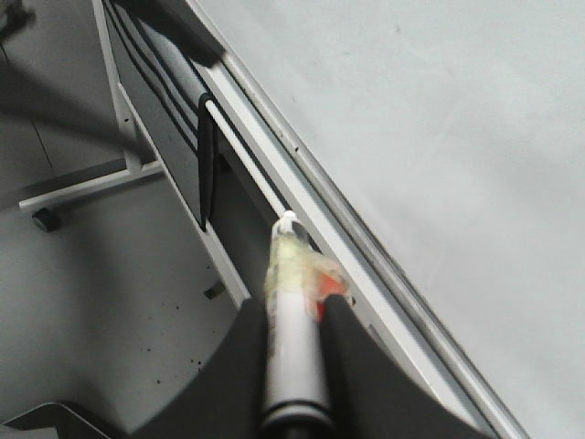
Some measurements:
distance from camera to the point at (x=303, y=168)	35.3 cm
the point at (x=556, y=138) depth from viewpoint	17.6 cm
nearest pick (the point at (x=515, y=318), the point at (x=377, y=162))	the point at (x=515, y=318)
